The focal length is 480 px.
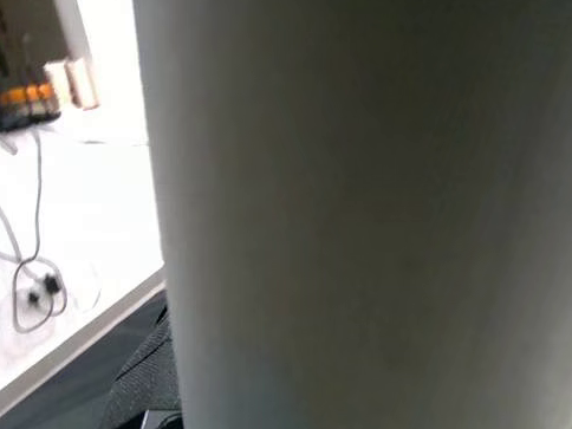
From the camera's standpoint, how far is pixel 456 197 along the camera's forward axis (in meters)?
0.04

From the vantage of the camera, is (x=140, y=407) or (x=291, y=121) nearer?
(x=291, y=121)

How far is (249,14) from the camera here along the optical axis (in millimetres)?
41

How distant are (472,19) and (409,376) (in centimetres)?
3.5

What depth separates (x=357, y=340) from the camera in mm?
49

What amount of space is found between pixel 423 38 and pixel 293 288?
0.085ft

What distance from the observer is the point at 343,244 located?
4.6 cm

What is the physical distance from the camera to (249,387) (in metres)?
0.06

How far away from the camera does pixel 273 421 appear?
5.6 cm

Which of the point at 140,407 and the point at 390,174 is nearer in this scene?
the point at 390,174

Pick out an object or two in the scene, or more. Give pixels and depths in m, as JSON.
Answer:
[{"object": "leg", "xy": [365, 222], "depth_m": 0.045}]

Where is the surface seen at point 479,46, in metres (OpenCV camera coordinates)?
(0.016, -0.014, 0.039)

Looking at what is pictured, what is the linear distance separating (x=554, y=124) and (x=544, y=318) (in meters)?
0.02

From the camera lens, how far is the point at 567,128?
42mm

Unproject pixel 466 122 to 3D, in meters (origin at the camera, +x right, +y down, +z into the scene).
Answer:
(0.015, -0.008, 0.041)

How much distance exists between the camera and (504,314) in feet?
0.16

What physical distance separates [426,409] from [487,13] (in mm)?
40
